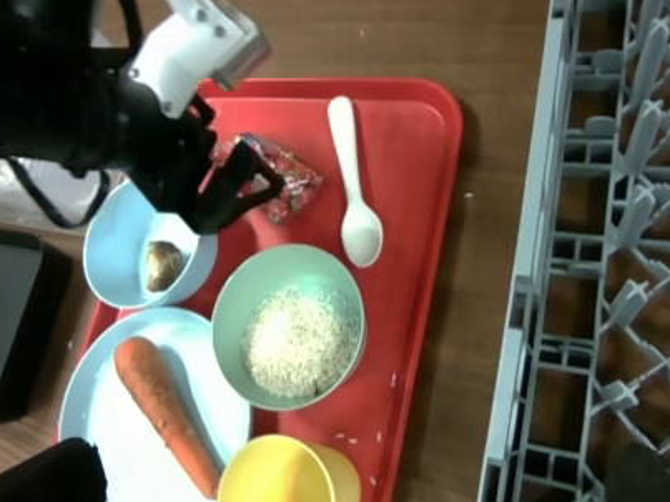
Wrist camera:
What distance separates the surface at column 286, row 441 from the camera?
34.0 cm

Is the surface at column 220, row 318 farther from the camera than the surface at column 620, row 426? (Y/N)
Y

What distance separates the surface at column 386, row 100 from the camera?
46.1 cm

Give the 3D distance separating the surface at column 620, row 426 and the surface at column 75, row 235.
50.3 cm

